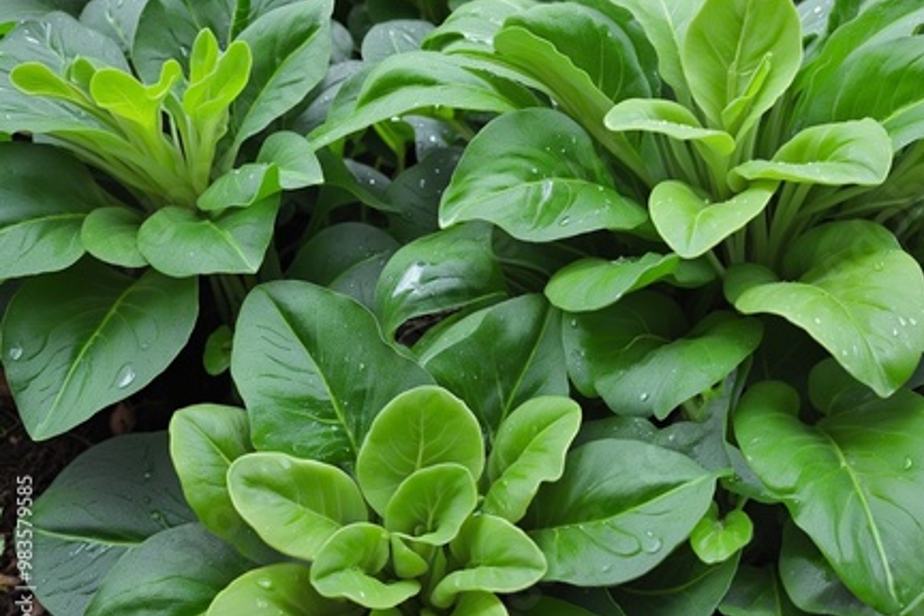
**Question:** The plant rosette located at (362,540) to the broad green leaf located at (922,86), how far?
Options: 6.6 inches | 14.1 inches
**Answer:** 14.1 inches

